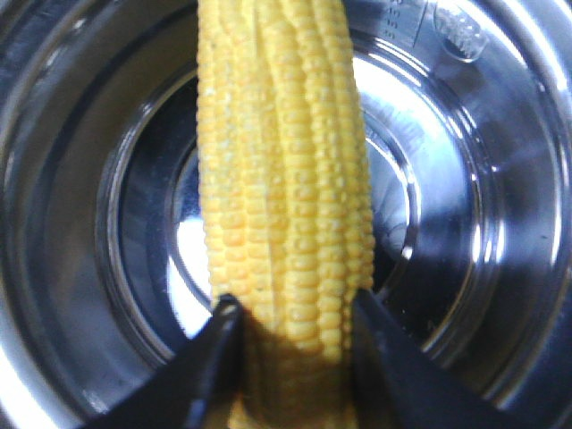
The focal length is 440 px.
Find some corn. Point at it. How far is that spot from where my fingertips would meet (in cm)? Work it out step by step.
Where the fingertips would meet: pixel (292, 324), depth ≈ 11.7 cm
Corn: pixel (284, 179), depth ≈ 9.6 cm
Ahead = object depth - fingertip depth = 9.6 - 11.7 = -2.1 cm
Right of the fingertips ≈ -0.2 cm
Down from the fingertips ≈ -3.8 cm
Total distance = √(ahead² + right² + down²) = √((-2.1)² + (-0.2)² + (-3.8)²) = 4.3 cm
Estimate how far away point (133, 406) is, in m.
0.068
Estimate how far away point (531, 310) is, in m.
0.146
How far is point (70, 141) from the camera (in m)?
0.201
